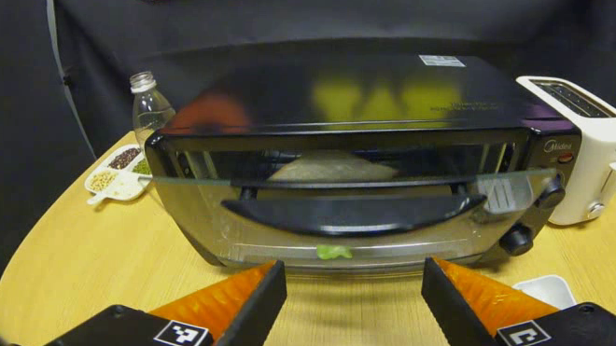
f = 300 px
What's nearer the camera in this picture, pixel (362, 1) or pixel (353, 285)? pixel (353, 285)
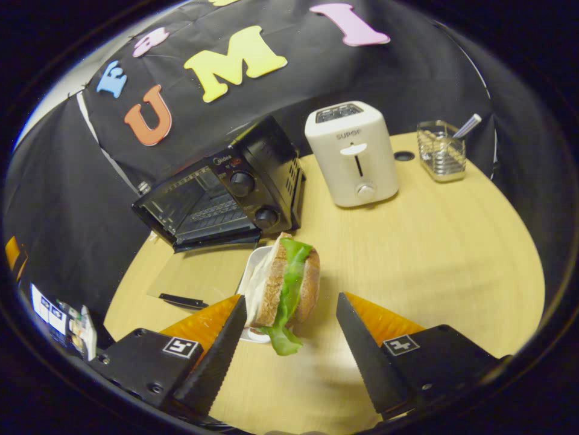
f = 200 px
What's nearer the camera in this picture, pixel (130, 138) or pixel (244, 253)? pixel (244, 253)
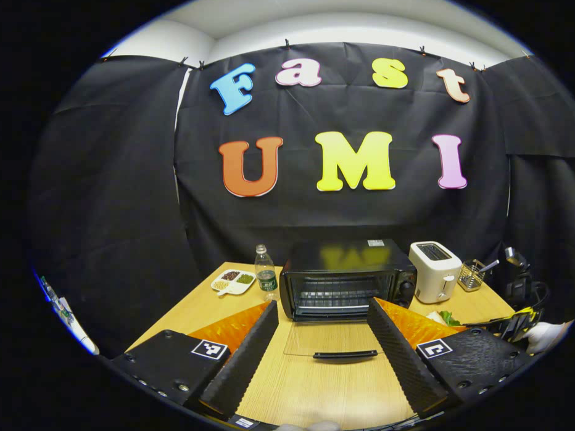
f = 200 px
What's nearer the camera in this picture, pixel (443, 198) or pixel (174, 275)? pixel (443, 198)
